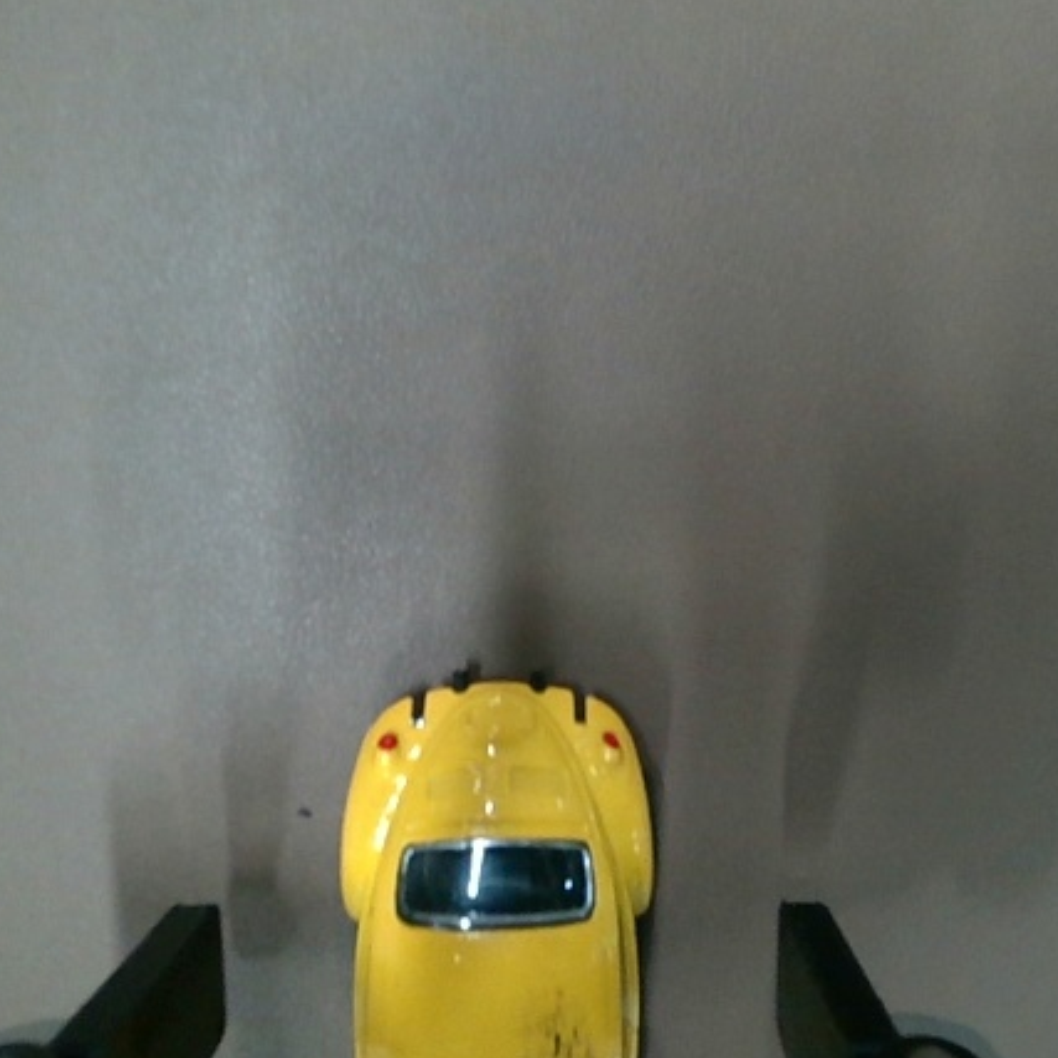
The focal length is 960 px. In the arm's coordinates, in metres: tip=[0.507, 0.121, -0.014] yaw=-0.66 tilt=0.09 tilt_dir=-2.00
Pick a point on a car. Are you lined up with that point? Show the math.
Car: pixel (494, 913)
Going straight down, the gripper lands at: (502, 923)
Offset right in the picture ≈ 0.001 m
Offset up in the picture ≈ 0.025 m
Picture right, in the arm's axes = (cos(yaw), sin(yaw)) = (cos(-0.66), sin(-0.66)) = (0.790, -0.613)
Picture up, in the arm's axes = (-sin(yaw), cos(yaw)) = (0.613, 0.790)
Move = offset right · picture right + offset up · picture up = 0.001 · (0.790, -0.613) + 0.025 · (0.613, 0.790) = (0.016, 0.019) m
Goal = tip + move = (0.507, 0.121) + (0.016, 0.019) = (0.523, 0.140) m
Distance to move = √(0.016² + 0.019²) = 0.025 m
Lined up (within 0.02 m)? 0.025 ≥ 0.02, so no
